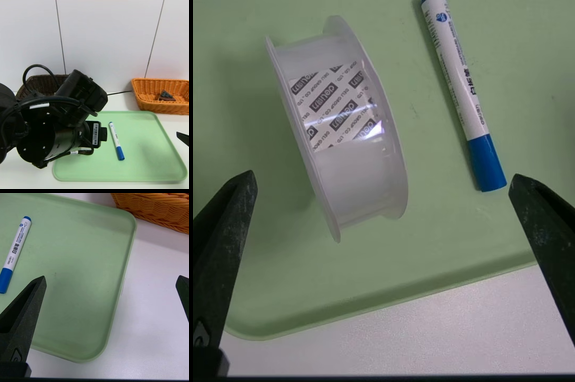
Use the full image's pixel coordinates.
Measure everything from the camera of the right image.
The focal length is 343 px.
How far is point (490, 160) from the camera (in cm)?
23.5
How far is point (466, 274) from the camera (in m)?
0.244
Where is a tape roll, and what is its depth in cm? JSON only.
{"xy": [341, 154], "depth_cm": 13.2}
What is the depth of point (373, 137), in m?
0.134
